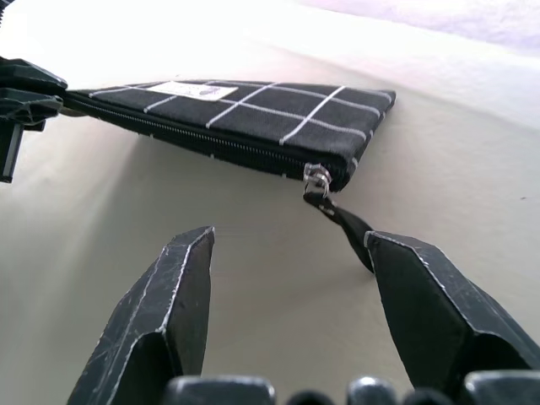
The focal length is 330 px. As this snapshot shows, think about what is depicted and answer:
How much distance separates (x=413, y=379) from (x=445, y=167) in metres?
0.13

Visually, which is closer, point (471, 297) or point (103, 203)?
point (471, 297)

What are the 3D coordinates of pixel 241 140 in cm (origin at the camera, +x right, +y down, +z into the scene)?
(-1.1, -2.6, 13.6)

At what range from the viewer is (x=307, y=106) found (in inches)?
6.82

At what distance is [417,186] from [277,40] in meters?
0.18

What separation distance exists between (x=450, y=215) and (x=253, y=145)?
0.10m

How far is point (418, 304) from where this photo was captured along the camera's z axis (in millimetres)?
70

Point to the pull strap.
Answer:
(350,232)

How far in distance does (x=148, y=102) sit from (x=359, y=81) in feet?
0.45

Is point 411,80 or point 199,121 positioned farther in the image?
point 411,80

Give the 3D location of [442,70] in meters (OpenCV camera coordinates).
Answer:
(0.110, -0.084, 0.208)

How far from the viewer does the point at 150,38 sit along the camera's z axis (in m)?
0.35

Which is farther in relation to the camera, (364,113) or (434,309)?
(364,113)

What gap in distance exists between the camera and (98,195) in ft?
0.82

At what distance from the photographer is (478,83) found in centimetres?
19.4

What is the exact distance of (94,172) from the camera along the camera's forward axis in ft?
0.86

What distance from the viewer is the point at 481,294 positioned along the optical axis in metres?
0.07

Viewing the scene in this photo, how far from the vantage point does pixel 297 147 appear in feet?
0.42
